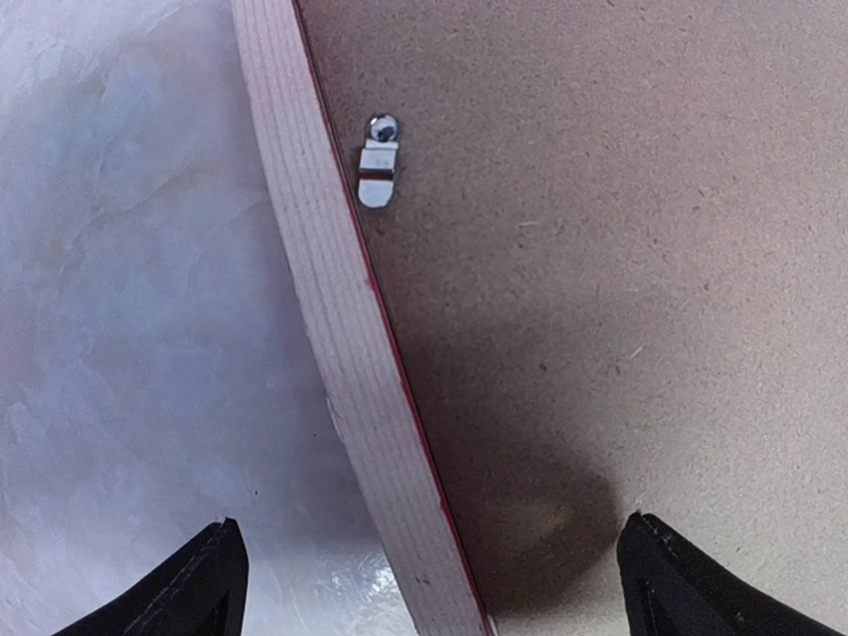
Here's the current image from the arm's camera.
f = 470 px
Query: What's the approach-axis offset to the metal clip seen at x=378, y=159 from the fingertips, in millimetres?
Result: 48 millimetres
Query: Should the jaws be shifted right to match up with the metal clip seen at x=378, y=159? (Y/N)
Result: N
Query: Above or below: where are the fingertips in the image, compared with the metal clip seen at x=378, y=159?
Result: below
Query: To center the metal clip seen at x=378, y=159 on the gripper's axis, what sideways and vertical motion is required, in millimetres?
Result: left by 12 millimetres, up by 74 millimetres
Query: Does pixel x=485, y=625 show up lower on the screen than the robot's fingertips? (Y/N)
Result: Y
